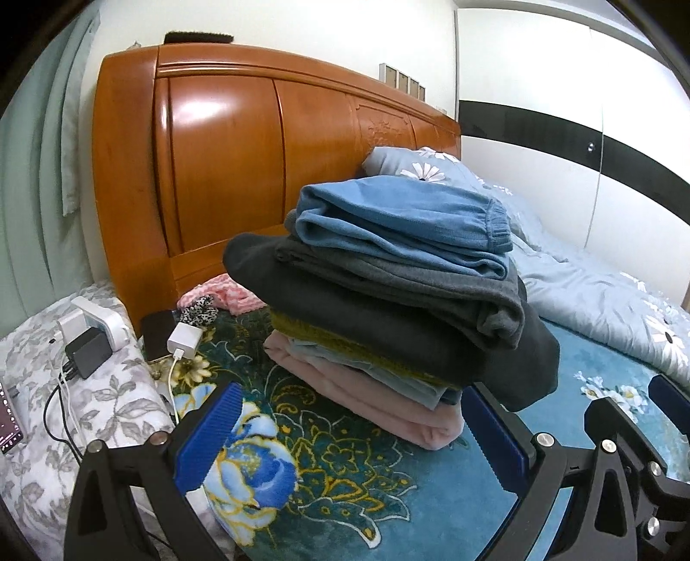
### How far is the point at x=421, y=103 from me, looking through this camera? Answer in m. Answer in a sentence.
The point at x=421, y=103 is at a depth of 0.938 m.

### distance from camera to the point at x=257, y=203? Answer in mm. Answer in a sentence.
The estimated depth of the point at x=257, y=203 from the camera is 554 mm.

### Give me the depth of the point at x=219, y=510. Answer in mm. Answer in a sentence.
Seen from the camera, the point at x=219, y=510 lies at a depth of 186 mm.

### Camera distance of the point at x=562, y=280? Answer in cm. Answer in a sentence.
The camera sees the point at x=562, y=280 at a depth of 57.4 cm.

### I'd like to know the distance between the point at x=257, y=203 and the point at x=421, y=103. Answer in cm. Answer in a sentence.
A straight line from the point at x=257, y=203 to the point at x=421, y=103 would be 97.0 cm long.

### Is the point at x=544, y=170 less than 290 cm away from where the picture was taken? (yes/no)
Yes.

